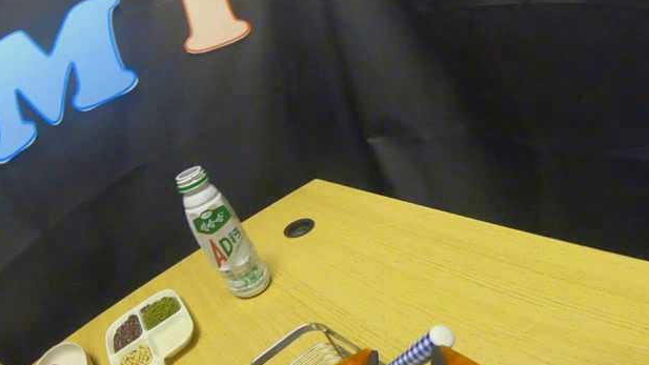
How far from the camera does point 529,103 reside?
57.8 cm

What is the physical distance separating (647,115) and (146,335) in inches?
34.89

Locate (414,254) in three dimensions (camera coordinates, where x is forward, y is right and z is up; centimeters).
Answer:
(43.3, 11.8, -10.8)

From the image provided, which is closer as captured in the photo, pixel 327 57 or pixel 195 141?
pixel 195 141

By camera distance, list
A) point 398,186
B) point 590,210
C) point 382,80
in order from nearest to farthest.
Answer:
point 590,210, point 382,80, point 398,186

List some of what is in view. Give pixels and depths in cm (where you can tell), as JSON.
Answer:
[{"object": "wooden table", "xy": [527, 299], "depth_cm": 29.5}, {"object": "three-part snack dish", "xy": [150, 335], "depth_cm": 38.5}, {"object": "small bottle", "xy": [224, 236], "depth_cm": 40.2}, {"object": "spoon", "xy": [413, 352]}, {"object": "wire basket", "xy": [304, 359]}]

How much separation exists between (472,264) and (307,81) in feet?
2.310

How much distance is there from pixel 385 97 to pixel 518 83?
1.121ft

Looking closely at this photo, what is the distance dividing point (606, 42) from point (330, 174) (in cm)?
76.2

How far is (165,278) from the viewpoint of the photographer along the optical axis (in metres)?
0.551

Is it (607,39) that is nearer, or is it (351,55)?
(607,39)

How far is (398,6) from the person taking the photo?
697 mm

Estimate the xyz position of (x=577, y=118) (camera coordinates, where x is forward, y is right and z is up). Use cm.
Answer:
(50.8, 46.0, 15.6)

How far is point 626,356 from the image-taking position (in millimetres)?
177

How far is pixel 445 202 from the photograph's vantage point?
2.831 ft

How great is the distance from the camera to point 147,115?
66.3 cm

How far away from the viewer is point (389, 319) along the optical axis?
13.09 inches

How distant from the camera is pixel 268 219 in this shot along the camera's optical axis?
2.183ft
